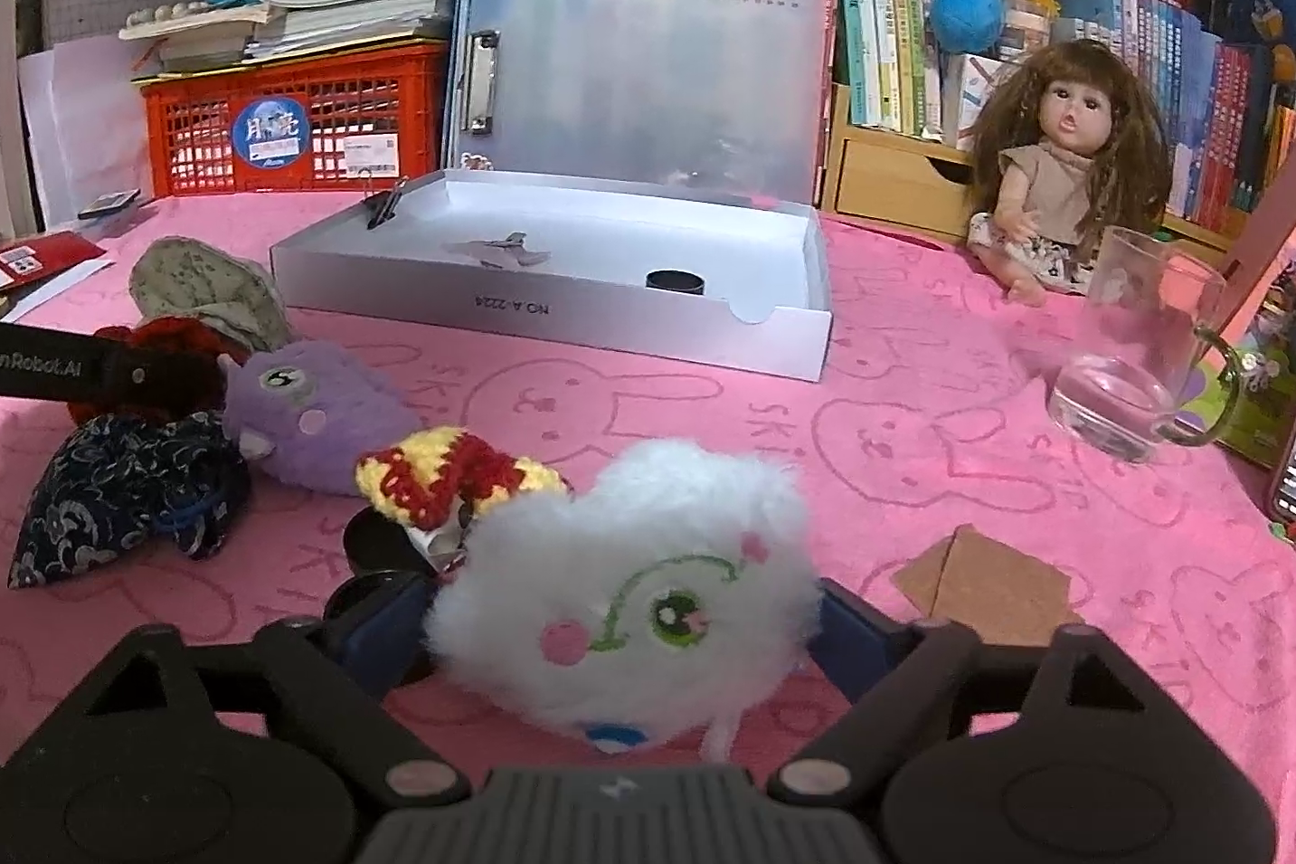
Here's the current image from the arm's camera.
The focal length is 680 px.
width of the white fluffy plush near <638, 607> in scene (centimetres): 7
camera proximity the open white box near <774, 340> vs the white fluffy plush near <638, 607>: white fluffy plush
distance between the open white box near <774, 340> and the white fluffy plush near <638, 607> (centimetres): 20
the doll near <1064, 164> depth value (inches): 17
